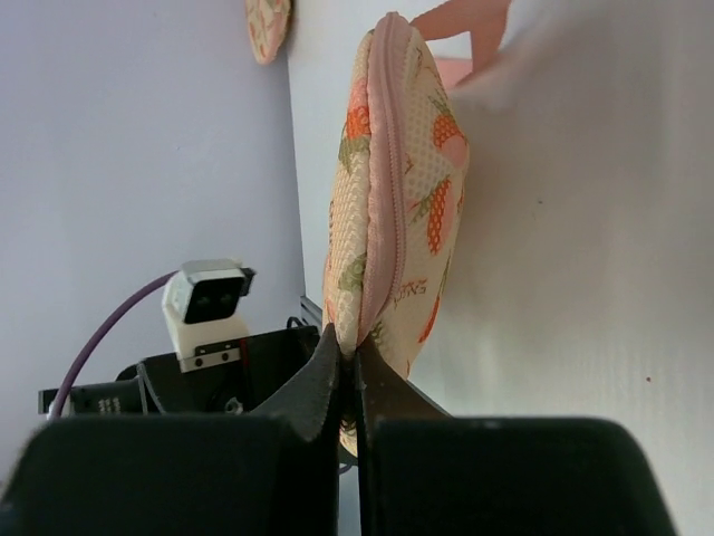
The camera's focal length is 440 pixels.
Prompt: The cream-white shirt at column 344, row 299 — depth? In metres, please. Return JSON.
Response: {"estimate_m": null}

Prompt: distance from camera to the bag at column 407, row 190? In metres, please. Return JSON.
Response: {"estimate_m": 0.137}

